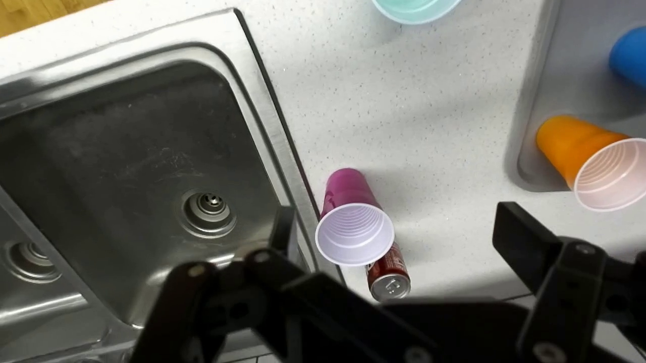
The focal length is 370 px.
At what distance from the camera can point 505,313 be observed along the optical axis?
88 millimetres

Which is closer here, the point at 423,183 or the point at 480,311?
the point at 480,311

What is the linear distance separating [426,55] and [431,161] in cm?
14.7

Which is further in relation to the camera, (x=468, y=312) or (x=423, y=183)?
(x=423, y=183)

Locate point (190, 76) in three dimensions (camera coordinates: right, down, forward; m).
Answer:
(-0.191, -0.141, 0.515)

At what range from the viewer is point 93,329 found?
72.8 cm

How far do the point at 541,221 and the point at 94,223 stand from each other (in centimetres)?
75.6

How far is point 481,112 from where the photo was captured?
0.486 meters

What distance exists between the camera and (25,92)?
0.448 metres

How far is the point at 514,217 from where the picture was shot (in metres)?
0.144

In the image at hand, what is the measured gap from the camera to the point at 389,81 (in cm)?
46.0

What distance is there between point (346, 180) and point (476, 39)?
0.758 ft

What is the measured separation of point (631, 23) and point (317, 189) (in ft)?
1.424

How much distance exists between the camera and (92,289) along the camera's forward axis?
2.098 ft

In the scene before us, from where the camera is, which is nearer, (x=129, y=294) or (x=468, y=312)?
(x=468, y=312)

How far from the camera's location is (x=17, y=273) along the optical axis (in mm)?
750

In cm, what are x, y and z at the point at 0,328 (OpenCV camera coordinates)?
(-69.6, 32.5, 78.8)
